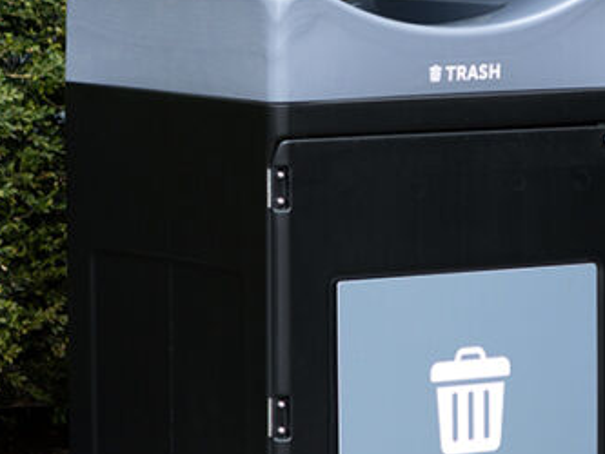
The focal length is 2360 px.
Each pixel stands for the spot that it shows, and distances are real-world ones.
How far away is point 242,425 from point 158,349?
278 millimetres

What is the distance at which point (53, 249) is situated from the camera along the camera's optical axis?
15.0 ft

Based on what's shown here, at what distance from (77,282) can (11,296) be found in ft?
1.34

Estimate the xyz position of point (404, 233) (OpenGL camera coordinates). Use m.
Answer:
(0.16, -0.01, -3.79)

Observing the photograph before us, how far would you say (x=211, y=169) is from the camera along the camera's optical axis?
150 inches

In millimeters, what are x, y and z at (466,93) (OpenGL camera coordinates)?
(265, 217, -3829)

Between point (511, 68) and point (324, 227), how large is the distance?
43 centimetres

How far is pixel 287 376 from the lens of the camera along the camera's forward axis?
3.73 meters

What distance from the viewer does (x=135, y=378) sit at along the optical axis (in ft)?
13.4

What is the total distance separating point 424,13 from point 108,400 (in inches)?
35.1

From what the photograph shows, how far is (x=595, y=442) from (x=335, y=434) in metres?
0.50

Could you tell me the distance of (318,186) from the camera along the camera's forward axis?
371cm

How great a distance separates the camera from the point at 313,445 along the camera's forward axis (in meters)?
3.76

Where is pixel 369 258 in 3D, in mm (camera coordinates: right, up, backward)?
(107, -51, -3768)

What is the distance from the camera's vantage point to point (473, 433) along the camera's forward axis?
3881mm

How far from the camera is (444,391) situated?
385cm

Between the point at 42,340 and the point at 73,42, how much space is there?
74cm

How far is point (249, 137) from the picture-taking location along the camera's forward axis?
3.71 metres
